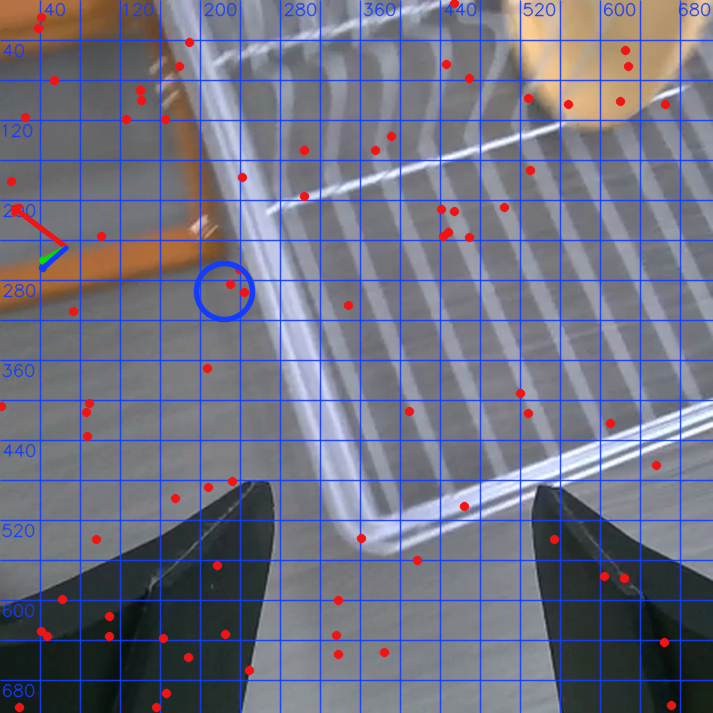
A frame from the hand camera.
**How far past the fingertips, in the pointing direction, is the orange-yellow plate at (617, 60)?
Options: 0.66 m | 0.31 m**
0.31 m

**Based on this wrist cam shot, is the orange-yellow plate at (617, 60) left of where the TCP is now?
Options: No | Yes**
No

